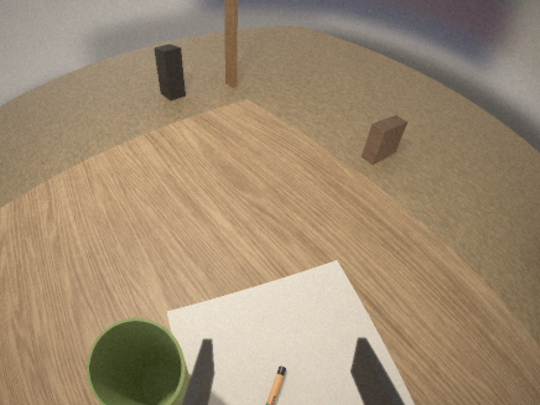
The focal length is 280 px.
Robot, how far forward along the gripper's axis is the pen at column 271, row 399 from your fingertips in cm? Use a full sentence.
The forward offset of the pen at column 271, row 399 from the gripper's fingertips along the gripper's axis is 15.5 cm.
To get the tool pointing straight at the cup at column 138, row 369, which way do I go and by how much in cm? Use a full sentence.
The horizontal and vertical correction to target the cup at column 138, row 369 is 14.5 cm to the left and 14.9 cm down.
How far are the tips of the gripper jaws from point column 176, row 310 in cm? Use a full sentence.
Measured at the fingertips, my distance to point column 176, row 310 is 29.1 cm.
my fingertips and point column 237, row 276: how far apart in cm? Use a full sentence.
From the end effector fingertips to point column 237, row 276 it is 30.2 cm.
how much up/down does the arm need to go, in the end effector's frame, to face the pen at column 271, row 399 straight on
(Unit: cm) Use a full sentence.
For the arm to point straight at the pen at column 271, row 399, its up/down shift in the gripper's own frame is 17.9 cm down.
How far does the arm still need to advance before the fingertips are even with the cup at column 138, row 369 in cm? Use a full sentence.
Measured along the approach axis, the fingertips are short of the cup at column 138, row 369 by 15.8 cm.
